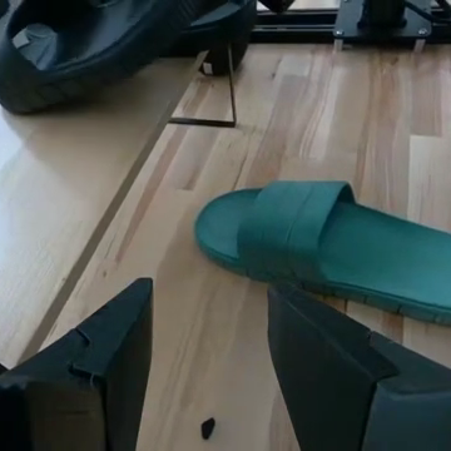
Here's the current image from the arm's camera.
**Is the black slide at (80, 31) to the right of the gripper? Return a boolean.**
False

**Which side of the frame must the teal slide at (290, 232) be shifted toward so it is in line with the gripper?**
Left.

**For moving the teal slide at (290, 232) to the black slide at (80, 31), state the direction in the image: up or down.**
Up.

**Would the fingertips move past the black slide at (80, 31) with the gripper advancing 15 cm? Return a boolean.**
False

